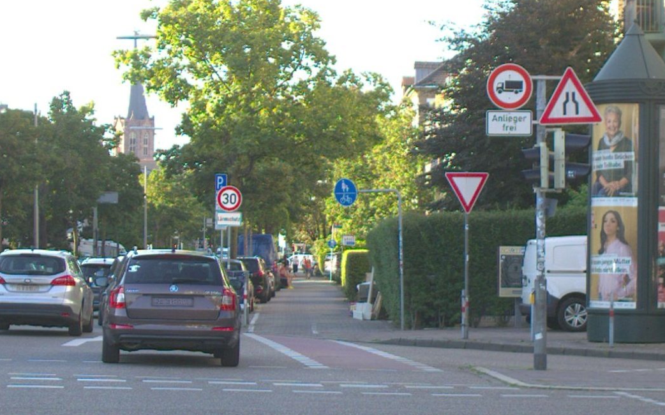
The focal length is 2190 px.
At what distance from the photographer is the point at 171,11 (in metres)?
65.0

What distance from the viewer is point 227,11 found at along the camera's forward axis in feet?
212

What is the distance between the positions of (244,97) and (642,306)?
31127mm

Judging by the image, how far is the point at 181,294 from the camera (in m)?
26.3

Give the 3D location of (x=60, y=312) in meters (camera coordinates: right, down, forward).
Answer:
(-4.58, 1.77, 36.71)

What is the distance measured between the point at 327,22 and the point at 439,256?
758 inches

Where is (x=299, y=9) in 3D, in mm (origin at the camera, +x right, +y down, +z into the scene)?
(-1026, -6066, 67544)

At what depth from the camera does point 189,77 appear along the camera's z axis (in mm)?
63969

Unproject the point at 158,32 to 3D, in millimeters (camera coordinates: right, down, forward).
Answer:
(-5308, -5318, 66598)

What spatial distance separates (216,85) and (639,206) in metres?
35.2

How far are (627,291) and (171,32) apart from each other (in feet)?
105

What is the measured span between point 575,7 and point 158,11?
14591mm

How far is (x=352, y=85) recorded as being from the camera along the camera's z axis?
67.0 m

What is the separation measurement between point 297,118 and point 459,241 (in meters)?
17.9

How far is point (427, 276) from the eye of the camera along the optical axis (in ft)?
150

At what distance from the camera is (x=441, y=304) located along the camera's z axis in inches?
1804

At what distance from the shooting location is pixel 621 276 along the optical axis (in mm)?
37041

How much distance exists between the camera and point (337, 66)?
219 ft
